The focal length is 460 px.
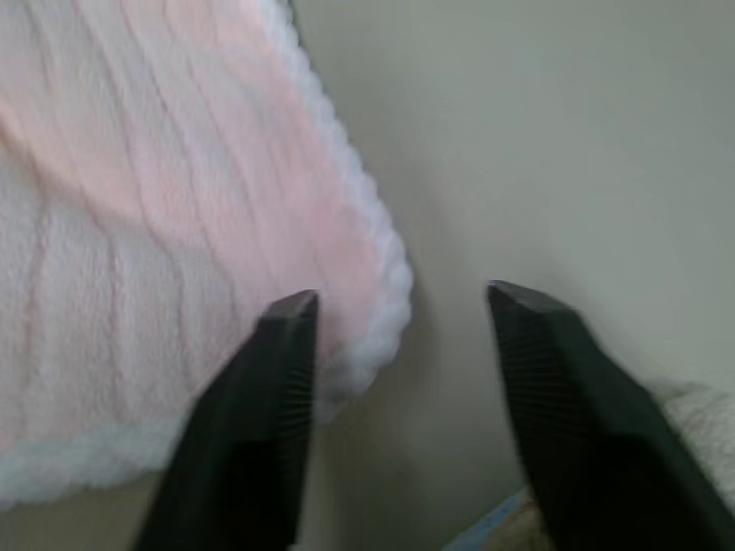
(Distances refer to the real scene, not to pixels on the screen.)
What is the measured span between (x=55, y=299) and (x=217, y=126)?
0.064 m

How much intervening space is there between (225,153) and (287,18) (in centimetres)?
6.4

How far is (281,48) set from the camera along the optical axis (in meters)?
0.146

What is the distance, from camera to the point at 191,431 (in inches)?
2.50

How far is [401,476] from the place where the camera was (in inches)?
3.92

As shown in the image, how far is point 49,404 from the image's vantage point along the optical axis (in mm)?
77

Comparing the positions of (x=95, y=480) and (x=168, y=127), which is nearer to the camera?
(x=95, y=480)

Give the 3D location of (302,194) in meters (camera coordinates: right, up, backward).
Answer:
(-0.017, 0.022, -0.126)

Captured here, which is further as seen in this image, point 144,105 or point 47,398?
point 144,105

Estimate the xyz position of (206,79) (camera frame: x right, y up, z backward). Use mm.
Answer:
(-47, 57, -133)

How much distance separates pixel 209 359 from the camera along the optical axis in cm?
9.4

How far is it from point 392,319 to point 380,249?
0.064 ft

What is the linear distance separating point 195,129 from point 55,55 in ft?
0.133

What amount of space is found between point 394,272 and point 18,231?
0.081 m

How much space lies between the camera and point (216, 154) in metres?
0.121

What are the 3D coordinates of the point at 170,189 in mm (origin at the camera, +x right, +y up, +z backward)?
(-49, 21, -114)

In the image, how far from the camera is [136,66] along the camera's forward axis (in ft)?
0.411

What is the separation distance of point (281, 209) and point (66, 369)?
2.46 inches

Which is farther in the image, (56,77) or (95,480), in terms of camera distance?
(56,77)

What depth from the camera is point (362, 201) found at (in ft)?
0.403

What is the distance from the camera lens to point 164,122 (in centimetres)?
11.9
